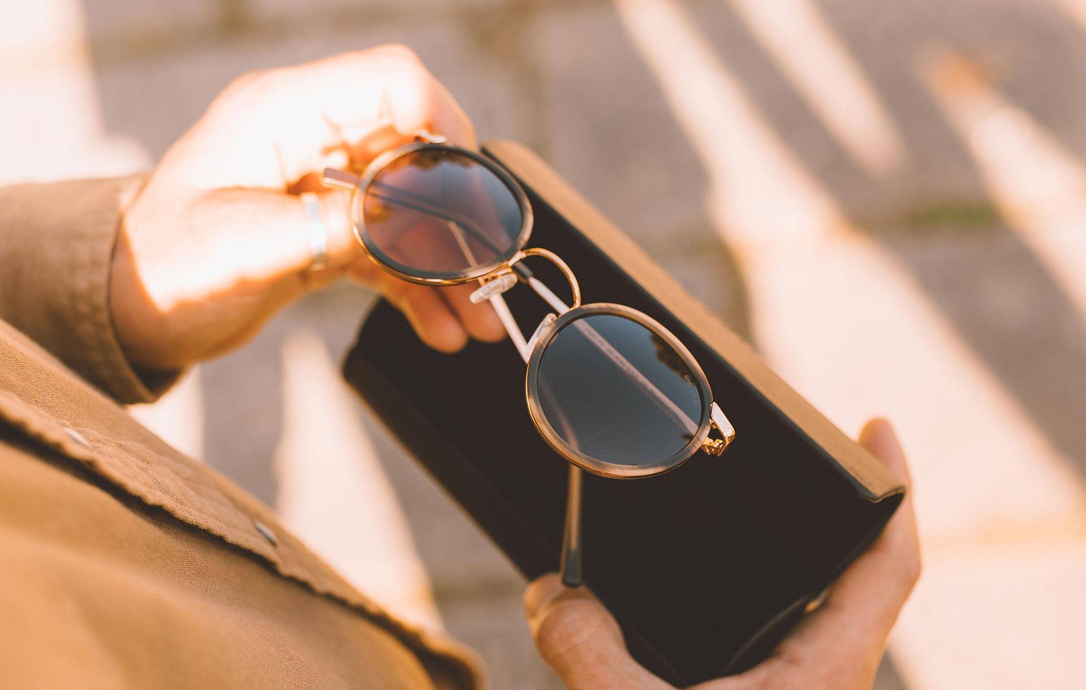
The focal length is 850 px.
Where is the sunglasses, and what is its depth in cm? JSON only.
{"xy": [570, 352], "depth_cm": 22.7}
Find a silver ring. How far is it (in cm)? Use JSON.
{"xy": [315, 231], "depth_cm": 25.2}
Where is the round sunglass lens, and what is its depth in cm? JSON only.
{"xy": [618, 391], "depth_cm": 22.7}
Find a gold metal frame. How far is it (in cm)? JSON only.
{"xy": [541, 335], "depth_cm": 22.8}
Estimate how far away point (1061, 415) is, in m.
0.358
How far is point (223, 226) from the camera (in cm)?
24.4
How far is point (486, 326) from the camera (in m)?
0.247
